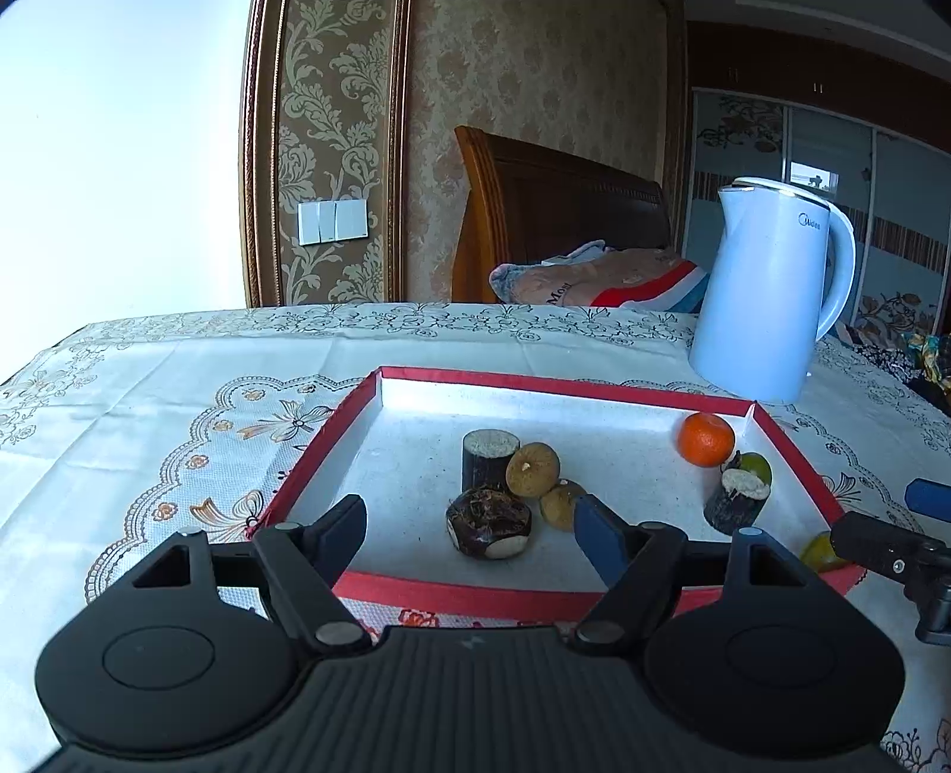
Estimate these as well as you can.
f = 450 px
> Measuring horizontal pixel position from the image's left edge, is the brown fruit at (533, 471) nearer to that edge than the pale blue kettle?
Yes
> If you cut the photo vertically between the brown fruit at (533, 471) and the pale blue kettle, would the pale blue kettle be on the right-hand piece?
Yes
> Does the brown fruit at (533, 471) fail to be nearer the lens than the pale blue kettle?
No
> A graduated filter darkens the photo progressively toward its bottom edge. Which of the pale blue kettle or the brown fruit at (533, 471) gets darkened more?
The brown fruit
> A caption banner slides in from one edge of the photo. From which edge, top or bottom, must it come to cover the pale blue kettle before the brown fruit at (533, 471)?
Top
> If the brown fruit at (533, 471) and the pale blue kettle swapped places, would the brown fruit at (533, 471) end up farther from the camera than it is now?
Yes
